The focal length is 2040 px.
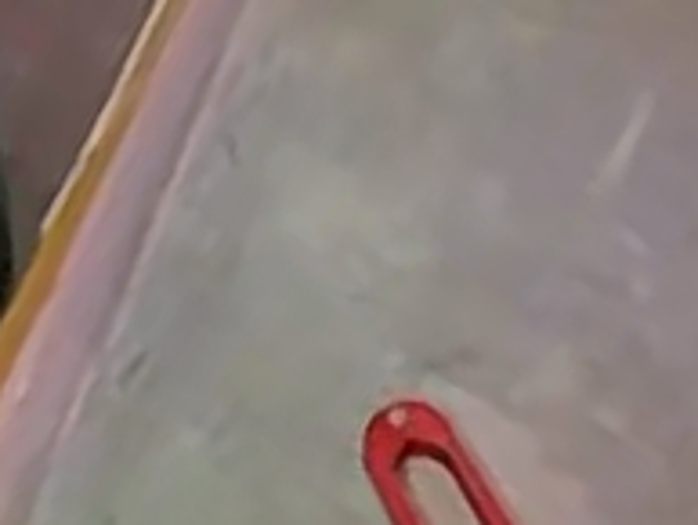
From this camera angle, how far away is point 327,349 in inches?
18.37

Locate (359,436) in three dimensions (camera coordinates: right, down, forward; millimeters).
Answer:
(2, 39, 453)

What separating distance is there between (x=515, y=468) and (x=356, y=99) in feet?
0.353

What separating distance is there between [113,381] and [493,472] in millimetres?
88

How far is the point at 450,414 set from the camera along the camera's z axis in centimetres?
45.7

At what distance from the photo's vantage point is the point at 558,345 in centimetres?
46.5

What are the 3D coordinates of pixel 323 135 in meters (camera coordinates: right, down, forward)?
(-0.006, -0.031, 0.501)

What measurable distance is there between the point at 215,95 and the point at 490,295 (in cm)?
9.2

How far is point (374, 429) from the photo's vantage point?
1.461 ft

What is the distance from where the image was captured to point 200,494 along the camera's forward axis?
0.448 meters

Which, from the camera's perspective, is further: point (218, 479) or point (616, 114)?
point (616, 114)

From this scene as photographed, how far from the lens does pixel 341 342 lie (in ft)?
1.532

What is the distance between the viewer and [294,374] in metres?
0.463

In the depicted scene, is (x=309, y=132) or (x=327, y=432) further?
(x=309, y=132)

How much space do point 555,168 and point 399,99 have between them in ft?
0.143

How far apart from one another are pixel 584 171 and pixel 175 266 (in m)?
0.100

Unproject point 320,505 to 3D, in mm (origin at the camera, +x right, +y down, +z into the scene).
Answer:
(-6, 53, 444)

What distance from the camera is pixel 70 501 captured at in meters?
0.448

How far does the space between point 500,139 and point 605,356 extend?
62 mm

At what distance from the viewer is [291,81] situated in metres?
0.512
